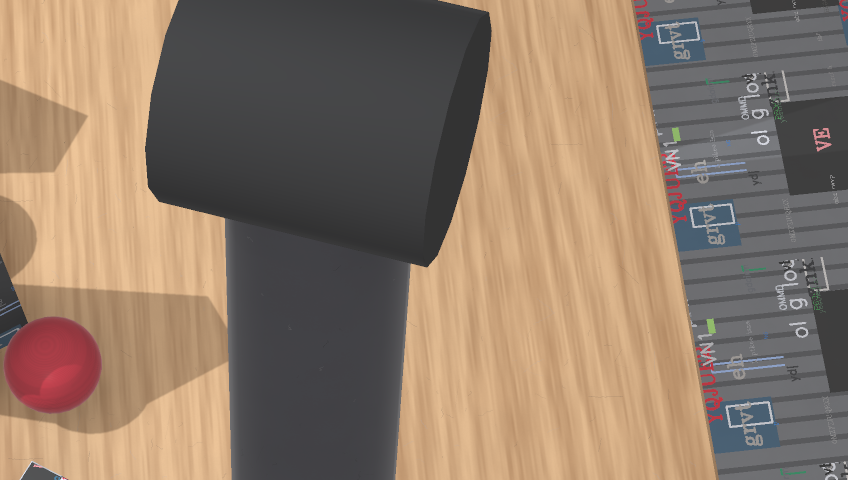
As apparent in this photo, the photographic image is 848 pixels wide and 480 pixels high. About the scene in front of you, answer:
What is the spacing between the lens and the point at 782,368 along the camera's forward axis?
227.2cm

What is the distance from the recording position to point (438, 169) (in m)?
0.82

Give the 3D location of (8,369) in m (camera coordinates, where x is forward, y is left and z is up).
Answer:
(1.337, 0.239, -0.075)

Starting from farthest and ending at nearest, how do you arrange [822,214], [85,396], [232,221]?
[822,214], [85,396], [232,221]

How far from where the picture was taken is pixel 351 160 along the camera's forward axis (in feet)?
2.66

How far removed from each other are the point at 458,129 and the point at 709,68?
1613 mm

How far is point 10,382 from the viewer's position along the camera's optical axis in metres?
1.34

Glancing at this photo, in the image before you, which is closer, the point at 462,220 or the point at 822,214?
the point at 462,220

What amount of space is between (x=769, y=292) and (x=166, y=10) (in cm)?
98.1

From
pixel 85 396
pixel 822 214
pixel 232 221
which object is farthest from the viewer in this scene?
pixel 822 214

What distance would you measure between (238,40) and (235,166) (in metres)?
0.04

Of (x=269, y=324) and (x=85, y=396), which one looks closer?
(x=269, y=324)

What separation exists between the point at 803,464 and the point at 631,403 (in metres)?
0.90

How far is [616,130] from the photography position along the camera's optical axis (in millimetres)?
1451

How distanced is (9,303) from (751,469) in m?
1.05

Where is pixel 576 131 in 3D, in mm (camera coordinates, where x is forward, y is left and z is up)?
(1451, -95, 68)

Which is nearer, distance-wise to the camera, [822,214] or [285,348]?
[285,348]

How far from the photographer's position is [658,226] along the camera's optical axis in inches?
55.92

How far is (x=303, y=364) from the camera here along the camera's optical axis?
91.9cm

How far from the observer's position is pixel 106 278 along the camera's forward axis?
4.624ft

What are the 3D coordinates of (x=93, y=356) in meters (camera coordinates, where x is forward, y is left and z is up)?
(1.342, 0.191, -0.067)

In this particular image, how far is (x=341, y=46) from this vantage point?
0.81m

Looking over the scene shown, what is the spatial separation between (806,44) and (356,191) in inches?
66.43
